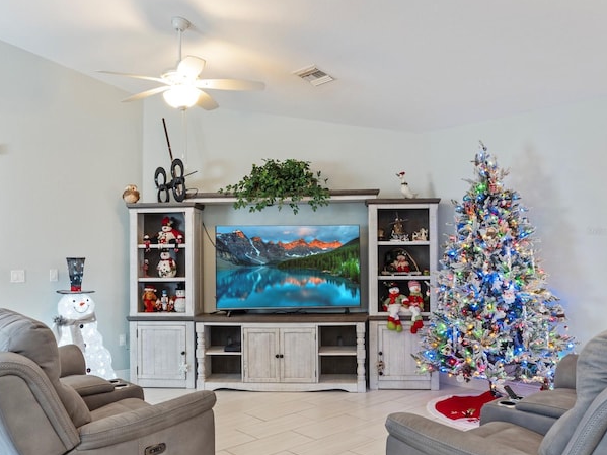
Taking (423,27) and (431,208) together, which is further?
(431,208)

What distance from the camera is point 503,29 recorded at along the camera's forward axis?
330 centimetres

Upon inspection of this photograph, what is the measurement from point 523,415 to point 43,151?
4.63 meters

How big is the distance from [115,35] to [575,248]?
4.03m

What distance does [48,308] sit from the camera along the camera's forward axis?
5.12 m

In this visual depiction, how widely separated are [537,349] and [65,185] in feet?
14.5

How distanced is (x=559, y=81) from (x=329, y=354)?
9.75 feet

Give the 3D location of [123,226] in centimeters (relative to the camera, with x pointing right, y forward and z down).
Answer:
(-188, 571, -1)

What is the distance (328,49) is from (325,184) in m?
1.98

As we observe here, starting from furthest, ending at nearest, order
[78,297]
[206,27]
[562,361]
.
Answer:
[78,297], [206,27], [562,361]

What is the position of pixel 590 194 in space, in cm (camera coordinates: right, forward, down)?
(227, 438, -26)

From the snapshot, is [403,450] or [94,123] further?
[94,123]

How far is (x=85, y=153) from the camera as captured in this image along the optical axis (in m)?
5.46

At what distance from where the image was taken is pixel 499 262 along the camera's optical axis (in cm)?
422

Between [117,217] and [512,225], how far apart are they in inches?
150

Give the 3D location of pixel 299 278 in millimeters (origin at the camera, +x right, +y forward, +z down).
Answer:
(-40, 5344, 492)

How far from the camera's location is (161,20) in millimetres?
3856

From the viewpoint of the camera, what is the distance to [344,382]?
5.10 m

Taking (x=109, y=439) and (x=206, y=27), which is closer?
(x=109, y=439)

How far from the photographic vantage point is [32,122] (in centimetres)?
512

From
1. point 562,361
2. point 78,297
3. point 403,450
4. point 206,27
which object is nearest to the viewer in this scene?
point 403,450

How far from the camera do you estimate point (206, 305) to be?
5732 millimetres

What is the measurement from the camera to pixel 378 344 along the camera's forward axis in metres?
5.11
